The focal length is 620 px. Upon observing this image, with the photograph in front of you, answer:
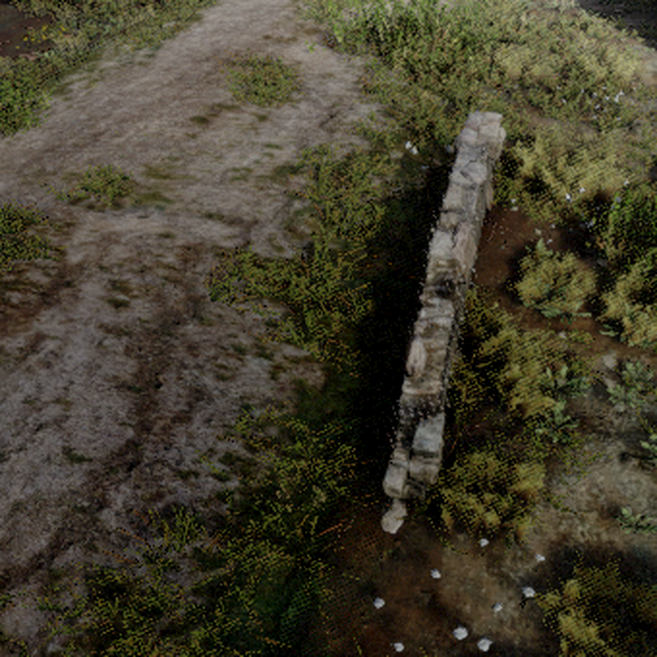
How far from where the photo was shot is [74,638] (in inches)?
109

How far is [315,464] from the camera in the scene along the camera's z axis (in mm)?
3400

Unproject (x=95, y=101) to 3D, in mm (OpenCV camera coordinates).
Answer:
(-2368, -2296, 7073)

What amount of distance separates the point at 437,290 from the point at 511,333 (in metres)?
0.85

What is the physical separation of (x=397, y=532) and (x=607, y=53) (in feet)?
23.0

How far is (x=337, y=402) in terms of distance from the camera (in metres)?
3.83

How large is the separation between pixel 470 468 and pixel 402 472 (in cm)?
49

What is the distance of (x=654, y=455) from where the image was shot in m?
3.41

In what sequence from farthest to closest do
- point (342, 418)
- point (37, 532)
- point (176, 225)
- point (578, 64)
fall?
point (578, 64) > point (176, 225) > point (342, 418) > point (37, 532)

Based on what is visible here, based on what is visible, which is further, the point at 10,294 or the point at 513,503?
the point at 10,294

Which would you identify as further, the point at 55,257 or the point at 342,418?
the point at 55,257

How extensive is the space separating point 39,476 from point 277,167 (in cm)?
343

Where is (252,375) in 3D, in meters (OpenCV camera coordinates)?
(-0.46, 0.32, 3.96)

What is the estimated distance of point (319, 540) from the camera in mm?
3164

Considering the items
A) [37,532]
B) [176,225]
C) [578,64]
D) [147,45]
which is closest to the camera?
[37,532]

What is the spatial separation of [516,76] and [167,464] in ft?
20.8

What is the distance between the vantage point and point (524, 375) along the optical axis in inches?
153

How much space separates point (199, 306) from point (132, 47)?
520cm

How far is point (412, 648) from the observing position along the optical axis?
9.23 ft

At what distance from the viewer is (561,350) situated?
12.8 ft

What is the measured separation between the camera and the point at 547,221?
5329 millimetres

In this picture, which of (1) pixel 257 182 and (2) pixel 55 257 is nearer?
(2) pixel 55 257

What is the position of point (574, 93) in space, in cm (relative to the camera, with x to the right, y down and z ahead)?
(279, -258, 703)
